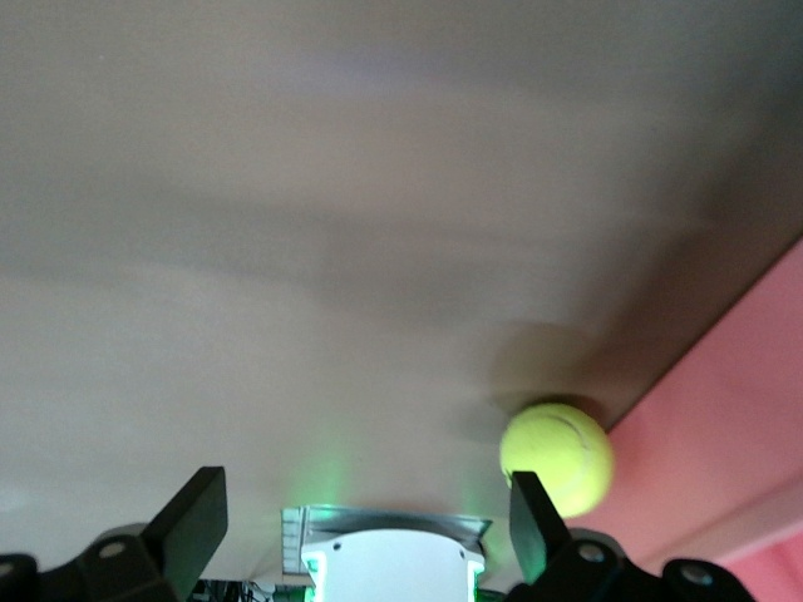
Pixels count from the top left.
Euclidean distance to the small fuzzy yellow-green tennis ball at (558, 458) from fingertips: 6.0 inches
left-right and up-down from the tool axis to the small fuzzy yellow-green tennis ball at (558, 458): right by 3.9 inches, then down by 1.7 inches
